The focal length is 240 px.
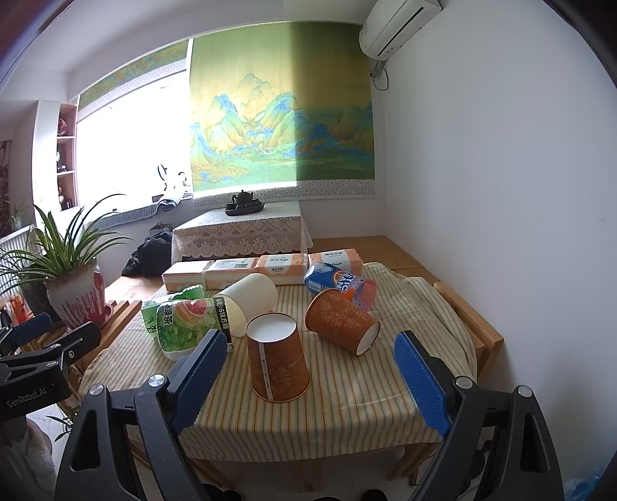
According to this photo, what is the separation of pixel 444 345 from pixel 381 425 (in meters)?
0.155

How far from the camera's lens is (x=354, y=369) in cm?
27.7

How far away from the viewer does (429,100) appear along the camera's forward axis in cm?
92.8

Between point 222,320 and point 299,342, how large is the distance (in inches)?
4.21

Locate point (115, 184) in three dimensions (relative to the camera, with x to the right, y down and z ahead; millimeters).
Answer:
(-2401, -1008, 2071)

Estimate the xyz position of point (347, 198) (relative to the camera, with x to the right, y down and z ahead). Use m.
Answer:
(0.296, -0.538, 1.813)

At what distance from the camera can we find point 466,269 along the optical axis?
0.910 metres

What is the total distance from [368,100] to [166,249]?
1.822 meters

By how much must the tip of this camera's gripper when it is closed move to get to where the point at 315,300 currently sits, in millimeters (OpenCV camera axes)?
(6, 10, 191)

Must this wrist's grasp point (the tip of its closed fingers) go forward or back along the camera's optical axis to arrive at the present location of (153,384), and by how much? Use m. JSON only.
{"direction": "back", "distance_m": 0.066}

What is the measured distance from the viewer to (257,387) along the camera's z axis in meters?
0.238

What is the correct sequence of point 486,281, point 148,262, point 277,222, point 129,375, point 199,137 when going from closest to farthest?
point 129,375 → point 486,281 → point 277,222 → point 148,262 → point 199,137

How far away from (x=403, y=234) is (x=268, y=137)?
4.011 ft

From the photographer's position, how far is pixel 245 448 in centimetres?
20.7

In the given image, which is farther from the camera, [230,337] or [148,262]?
[148,262]

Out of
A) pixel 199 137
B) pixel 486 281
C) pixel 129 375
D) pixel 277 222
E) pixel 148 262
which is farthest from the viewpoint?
pixel 199 137

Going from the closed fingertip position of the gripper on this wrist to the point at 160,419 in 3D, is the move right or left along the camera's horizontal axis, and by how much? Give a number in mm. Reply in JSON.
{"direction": "left", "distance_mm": 45}

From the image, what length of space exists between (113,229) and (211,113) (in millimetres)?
1421

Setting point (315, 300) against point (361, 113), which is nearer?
point (315, 300)

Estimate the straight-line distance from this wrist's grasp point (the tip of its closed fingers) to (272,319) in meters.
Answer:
0.129

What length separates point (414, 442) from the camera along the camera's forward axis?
20.8cm

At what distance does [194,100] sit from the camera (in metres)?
1.393

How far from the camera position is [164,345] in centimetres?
24.6

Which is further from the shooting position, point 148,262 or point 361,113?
point 361,113

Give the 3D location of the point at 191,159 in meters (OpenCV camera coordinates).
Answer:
(-0.939, -0.850, 1.593)

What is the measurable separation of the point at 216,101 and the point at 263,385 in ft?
6.461

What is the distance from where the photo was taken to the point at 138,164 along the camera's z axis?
2.020 m
